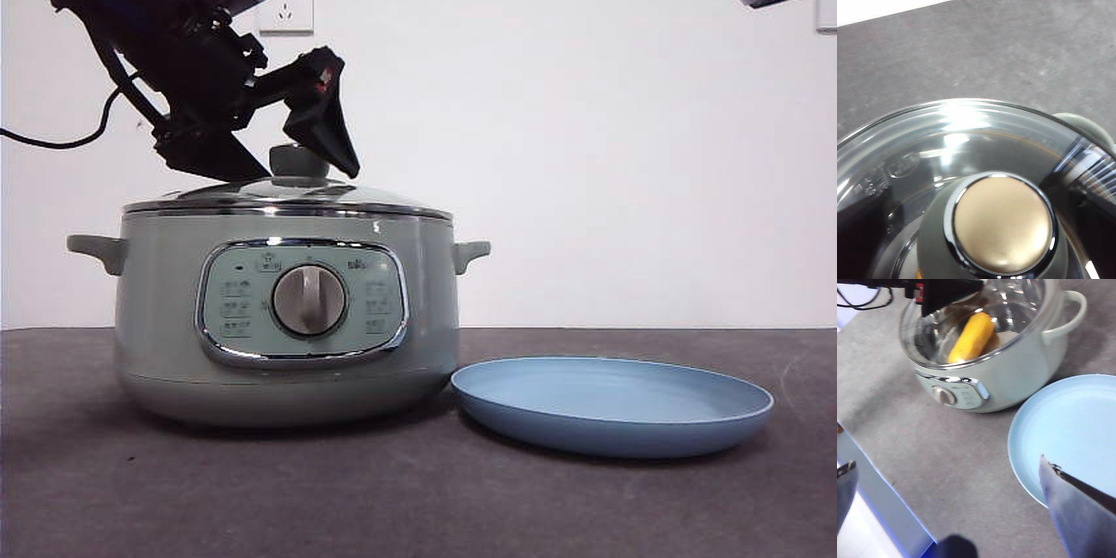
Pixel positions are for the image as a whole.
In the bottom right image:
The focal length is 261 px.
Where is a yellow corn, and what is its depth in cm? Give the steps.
Location: (971, 337)
Opposite edges: (960, 334), (984, 348)
Size in the image = √((984 - 960)² + (348 - 334)²) = 28 px
True size ≈ 4.5 cm
Distance from the camera = focal length · true size / size in the image = 261 · 4.5 / 28 = 41.9 cm
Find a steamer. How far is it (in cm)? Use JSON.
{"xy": [992, 377], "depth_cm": 34.3}
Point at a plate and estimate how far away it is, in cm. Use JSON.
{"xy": [1080, 430], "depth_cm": 35.8}
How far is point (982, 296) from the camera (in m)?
0.46
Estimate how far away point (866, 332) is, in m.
0.73
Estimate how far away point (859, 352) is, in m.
0.70
